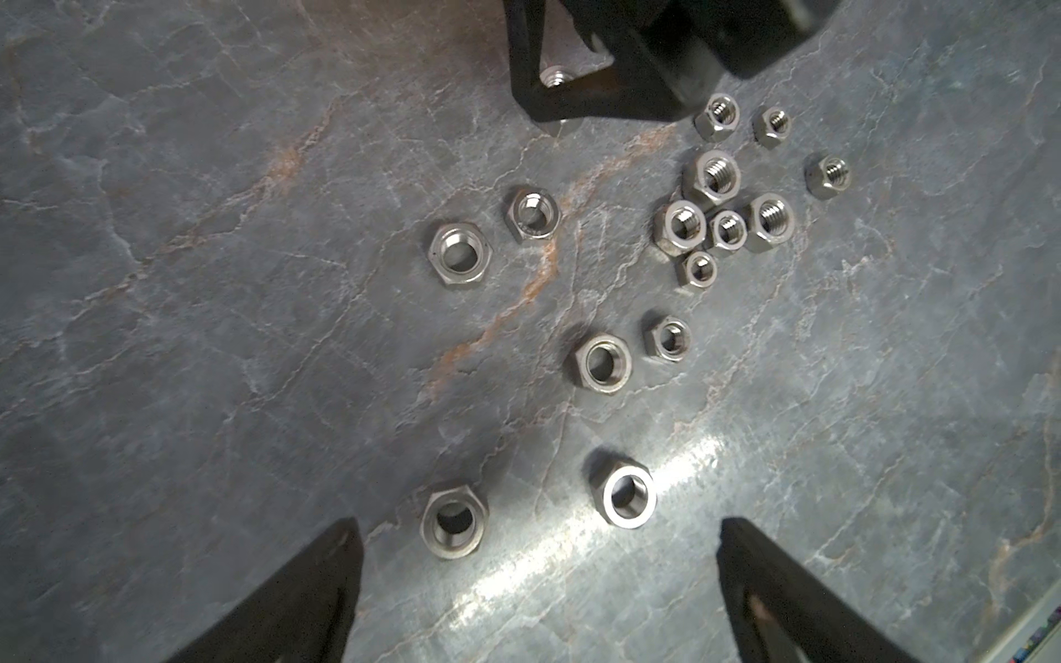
the nut at (458, 254) width = 2.5cm.
